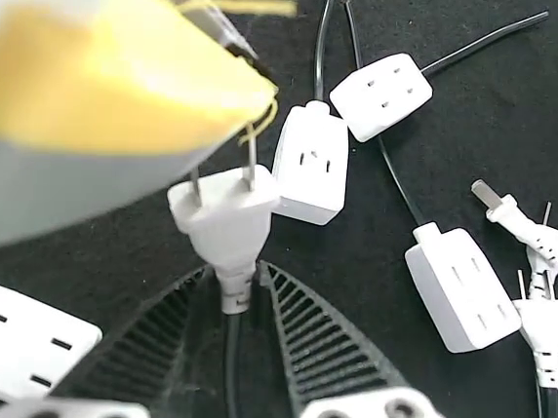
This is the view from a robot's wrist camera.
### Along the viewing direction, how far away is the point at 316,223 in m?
0.194 metres.

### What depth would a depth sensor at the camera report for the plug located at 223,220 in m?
0.099 metres.

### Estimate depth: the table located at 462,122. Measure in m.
0.232 metres.

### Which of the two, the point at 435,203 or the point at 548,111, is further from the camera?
The point at 548,111.

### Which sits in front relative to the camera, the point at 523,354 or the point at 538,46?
The point at 523,354.

